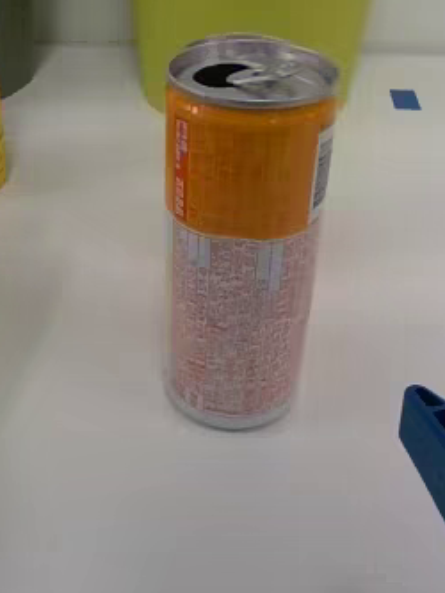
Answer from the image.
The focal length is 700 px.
Depth estimate for point (130, 187), please. Report lengths in centimeters. Round it.

41 cm

Okay, point (383, 535) versus point (134, 77): which one's closer to the camera?

Point (383, 535)

In terms of distance to the camera, which is greater: point (248, 9) or point (105, 540)?

Point (248, 9)

What's the camera's distance to point (139, 50)? Report lengths in centimeters. Round it.

50 cm

What's the distance from my viewpoint to point (214, 314)? Report lengths in centimeters. Round it.

23 cm

Compute the norm of the vector from point (130, 187) to point (383, 535). Report lengths in centimeters. Round it.

24 cm

